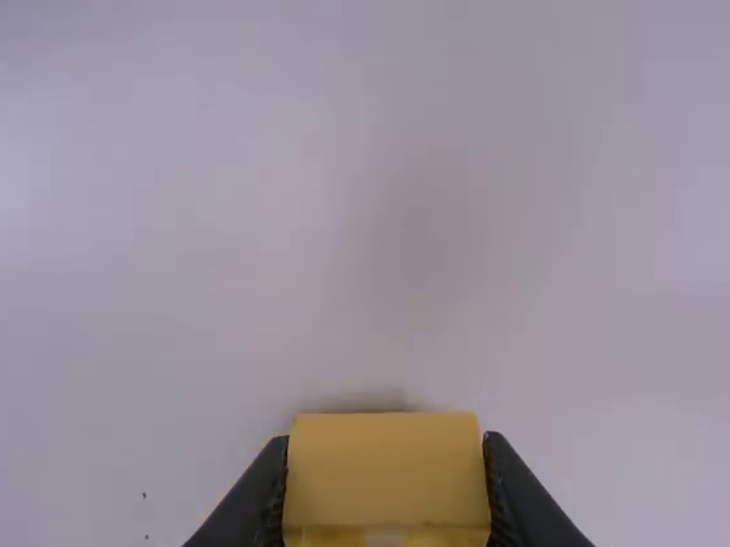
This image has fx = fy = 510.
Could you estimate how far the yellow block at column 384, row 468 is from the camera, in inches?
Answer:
Its depth is about 3.2 in.
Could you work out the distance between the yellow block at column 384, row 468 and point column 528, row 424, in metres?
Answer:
approx 0.149 m
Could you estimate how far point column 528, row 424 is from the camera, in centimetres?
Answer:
It's roughly 21.1 cm from the lens.
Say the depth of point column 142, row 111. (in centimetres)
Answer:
Around 19.9 cm.
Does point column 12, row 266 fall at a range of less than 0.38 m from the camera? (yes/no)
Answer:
Yes.
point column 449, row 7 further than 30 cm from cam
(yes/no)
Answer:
No.
